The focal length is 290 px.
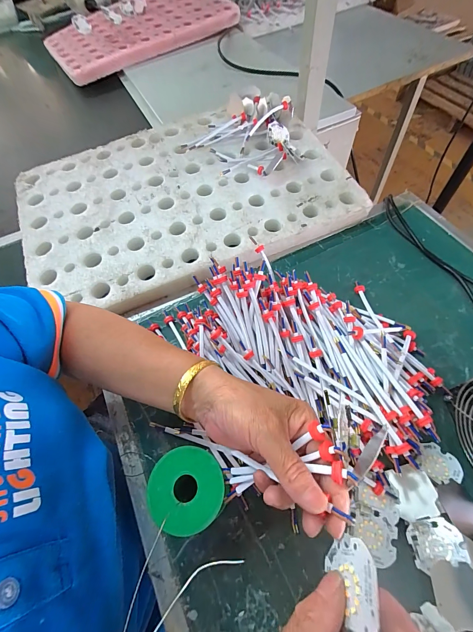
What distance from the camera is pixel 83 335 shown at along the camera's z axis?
0.29 m

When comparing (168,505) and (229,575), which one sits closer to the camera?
(168,505)

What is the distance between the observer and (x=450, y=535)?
27.2cm

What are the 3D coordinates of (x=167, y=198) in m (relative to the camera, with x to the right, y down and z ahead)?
(-0.118, -0.200, 0.497)

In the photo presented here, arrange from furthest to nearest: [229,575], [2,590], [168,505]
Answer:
[229,575] → [168,505] → [2,590]

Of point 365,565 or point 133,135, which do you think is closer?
point 365,565

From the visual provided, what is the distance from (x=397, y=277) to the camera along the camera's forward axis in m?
0.44

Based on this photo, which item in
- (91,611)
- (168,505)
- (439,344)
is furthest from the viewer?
(439,344)

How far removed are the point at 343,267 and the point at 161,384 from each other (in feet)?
1.10

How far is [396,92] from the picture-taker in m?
1.92

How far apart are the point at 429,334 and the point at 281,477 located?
313mm

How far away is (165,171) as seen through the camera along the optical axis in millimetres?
524

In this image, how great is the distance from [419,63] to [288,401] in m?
1.10

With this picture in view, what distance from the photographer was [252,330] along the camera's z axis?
1.141 ft

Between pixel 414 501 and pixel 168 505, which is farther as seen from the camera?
pixel 414 501

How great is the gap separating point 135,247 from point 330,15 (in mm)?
504

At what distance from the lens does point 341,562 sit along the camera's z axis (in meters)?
0.18

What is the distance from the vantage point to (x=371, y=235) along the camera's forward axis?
482mm

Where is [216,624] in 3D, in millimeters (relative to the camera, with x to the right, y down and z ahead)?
(-18, 281, 265)

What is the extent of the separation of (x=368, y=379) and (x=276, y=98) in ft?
1.76

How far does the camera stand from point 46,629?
0.17 metres

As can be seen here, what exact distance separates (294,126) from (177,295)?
406mm

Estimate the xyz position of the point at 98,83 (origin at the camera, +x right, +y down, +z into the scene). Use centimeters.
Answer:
(-39.9, -67.1, 83.9)
